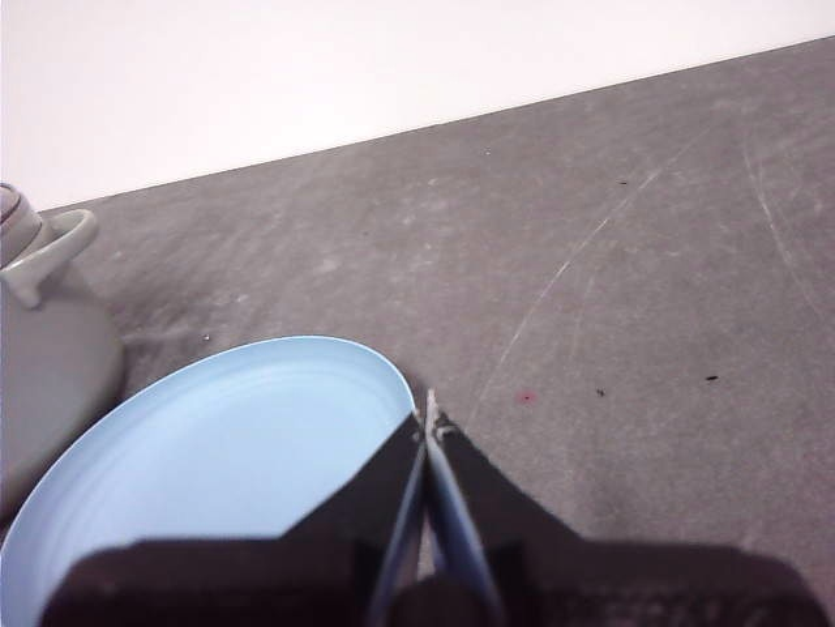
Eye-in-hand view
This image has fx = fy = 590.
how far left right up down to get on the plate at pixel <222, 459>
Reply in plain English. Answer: You point straight at the plate at pixel <222, 459> after moving 11.1 cm to the left and 11.8 cm down.
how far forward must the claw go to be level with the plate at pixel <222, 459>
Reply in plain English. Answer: Along the gripper's pointing direction, the plate at pixel <222, 459> lies ahead of the fingertips by 15.5 cm.
